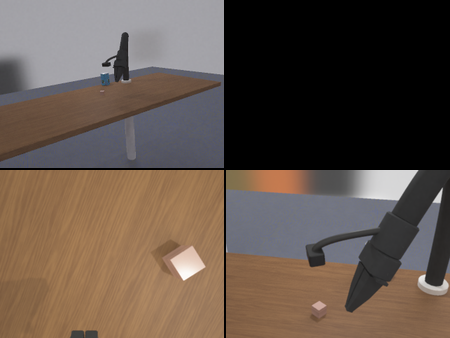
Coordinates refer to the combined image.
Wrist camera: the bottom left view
Tell me the distance from the viewpoint to the block at [183, 262]. Roughly is fine. Reply in plain English.
Around 18 centimeters.

need distance pixel [44, 315] to pixel [212, 245]
Roughly is fine. Reply in plain English.
It comes to 23 centimeters.

Q: distance between the block at [183, 262] and pixel [58, 177]? Roughly is fine. Reply in plain English.
It comes to 17 centimeters.

Give me the depth of pixel [44, 315]. Roughly is fine. Reply in plain English.
Roughly 21 centimeters from the viewpoint.

Looking at this photo, what's the depth of pixel [212, 245]? Roughly is fine. Reply in plain English.
Its depth is about 21 centimeters.

I want to know how far pixel [23, 271] is from the camera. Roughly is fine. Reply in plain English.
Close to 21 centimeters.

